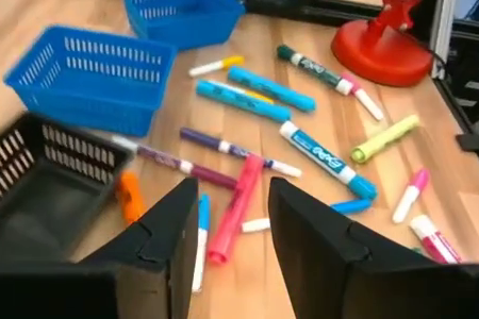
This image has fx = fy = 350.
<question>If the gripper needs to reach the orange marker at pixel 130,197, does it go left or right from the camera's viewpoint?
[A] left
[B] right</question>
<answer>A</answer>
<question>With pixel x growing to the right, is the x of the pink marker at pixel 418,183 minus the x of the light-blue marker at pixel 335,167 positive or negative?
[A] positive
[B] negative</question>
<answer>A</answer>
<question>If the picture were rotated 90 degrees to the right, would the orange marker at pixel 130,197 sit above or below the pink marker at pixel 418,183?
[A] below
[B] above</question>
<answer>B</answer>
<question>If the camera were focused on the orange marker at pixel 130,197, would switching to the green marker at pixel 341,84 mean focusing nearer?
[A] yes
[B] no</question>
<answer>B</answer>
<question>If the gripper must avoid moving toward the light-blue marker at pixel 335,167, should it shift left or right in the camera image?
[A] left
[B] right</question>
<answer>A</answer>
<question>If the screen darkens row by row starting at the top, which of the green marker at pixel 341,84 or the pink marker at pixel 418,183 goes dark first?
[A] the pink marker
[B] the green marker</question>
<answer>B</answer>
